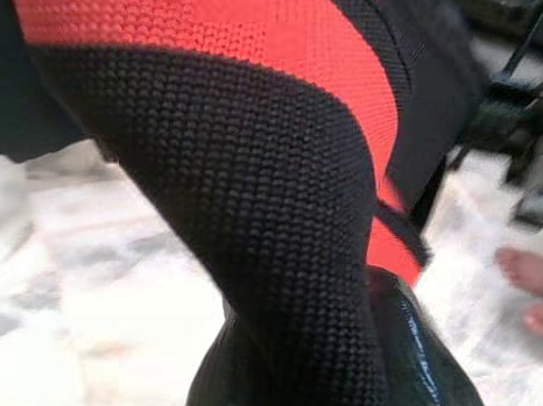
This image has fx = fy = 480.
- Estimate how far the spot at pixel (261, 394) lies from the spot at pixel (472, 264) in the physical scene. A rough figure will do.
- 41 inches.
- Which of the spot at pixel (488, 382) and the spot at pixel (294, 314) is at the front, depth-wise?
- The spot at pixel (294, 314).
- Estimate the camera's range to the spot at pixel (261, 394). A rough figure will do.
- 2 inches.
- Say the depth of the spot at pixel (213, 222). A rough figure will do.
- 2 inches.
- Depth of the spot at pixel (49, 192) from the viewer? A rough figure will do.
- 41 inches.
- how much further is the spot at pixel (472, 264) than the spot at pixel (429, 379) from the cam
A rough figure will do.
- 37 inches.
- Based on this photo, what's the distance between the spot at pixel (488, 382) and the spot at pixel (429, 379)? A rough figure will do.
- 37 inches.
